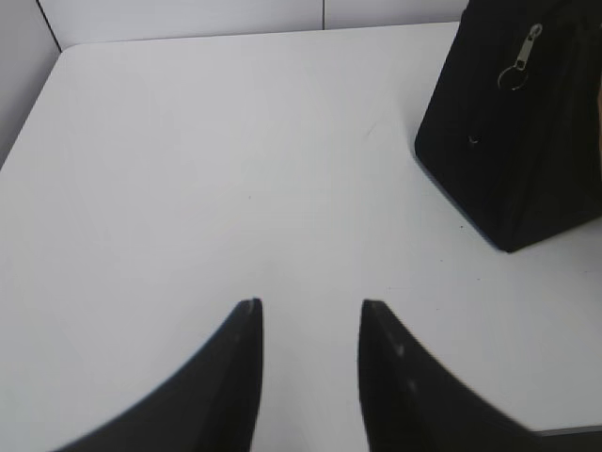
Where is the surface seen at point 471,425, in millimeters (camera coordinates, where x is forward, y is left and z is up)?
(68, -25, -31)

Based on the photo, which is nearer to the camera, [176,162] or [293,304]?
[293,304]

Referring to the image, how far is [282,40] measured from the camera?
2.193 ft

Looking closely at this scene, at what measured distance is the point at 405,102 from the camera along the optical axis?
55.6 centimetres

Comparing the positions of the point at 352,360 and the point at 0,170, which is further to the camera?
the point at 0,170

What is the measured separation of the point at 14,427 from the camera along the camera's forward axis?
0.333 meters

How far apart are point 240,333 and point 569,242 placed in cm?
40.6

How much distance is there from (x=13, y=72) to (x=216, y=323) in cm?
45.4

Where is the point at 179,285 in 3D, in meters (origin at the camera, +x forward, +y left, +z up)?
(0.403, 0.106, -0.065)

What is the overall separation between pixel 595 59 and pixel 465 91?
108 millimetres

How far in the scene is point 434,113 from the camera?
1.465ft

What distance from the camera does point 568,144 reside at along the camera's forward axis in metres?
0.348

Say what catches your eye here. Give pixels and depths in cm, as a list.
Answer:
- black bag [507, 132]: 37.3 cm

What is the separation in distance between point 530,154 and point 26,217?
465mm

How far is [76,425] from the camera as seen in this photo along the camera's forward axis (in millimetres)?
332

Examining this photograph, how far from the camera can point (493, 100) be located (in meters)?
0.379

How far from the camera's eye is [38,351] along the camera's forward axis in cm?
37.0

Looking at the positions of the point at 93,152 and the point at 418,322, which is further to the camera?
the point at 93,152
